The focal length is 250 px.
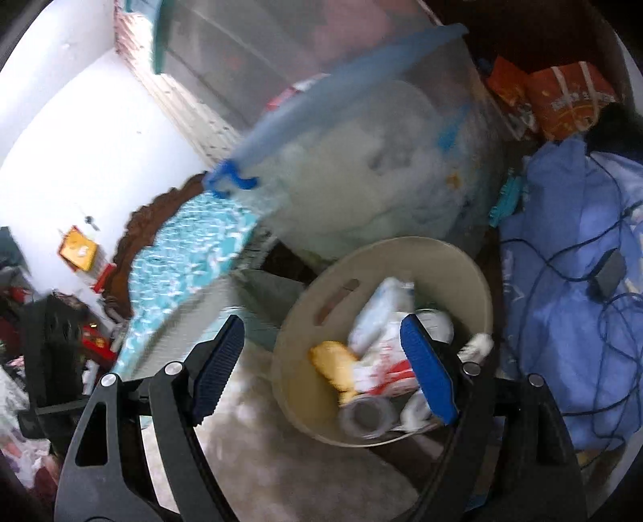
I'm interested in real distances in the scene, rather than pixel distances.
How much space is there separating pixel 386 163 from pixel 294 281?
42.4 cm

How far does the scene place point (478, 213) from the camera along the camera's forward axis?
36.0cm

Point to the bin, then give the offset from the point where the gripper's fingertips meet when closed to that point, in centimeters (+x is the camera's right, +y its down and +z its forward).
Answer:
(474, 277), offset (11.9, -2.1, 3.8)

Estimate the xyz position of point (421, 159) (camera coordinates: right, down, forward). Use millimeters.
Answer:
(106, -104, 231)

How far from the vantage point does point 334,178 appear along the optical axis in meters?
0.235

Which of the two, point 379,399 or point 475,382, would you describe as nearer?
point 475,382

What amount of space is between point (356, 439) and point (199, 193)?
250.7 cm

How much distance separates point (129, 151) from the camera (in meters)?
1.739

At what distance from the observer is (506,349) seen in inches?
9.84

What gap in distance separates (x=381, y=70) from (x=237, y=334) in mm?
207

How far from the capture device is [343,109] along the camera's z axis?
17.0 centimetres

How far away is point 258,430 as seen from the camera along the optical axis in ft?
0.542

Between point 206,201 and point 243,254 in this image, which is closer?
point 243,254

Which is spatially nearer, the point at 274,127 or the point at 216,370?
the point at 216,370

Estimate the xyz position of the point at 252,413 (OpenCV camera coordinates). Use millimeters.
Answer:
(-61, 138, 183)

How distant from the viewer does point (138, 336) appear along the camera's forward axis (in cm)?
88.8

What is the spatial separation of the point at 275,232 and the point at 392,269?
31.4 cm

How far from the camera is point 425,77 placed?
8.68 inches
